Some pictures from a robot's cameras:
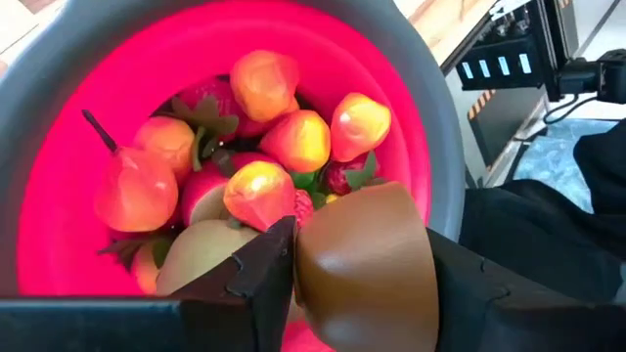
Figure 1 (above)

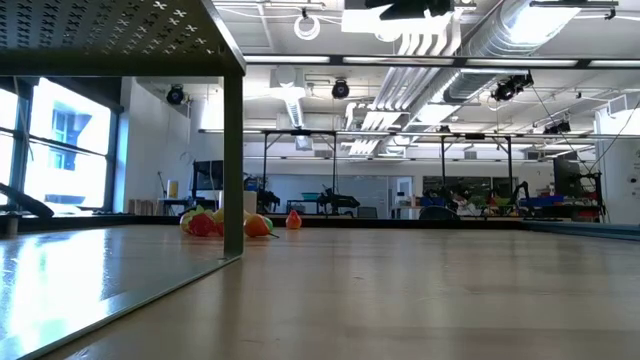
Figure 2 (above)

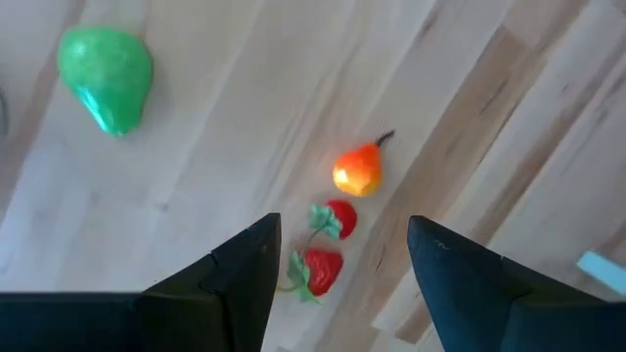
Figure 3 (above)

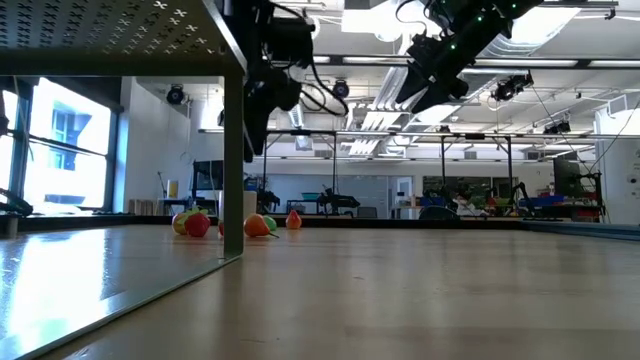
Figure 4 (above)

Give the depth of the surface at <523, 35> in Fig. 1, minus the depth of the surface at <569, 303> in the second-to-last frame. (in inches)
22.6 inches

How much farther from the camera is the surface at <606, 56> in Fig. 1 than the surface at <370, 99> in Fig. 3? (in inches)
15.1 inches

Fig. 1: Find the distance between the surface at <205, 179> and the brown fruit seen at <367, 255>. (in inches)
3.7 inches

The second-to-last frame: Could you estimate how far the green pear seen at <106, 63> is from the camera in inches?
6.8 inches

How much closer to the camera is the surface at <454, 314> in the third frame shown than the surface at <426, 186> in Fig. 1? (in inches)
4.2 inches

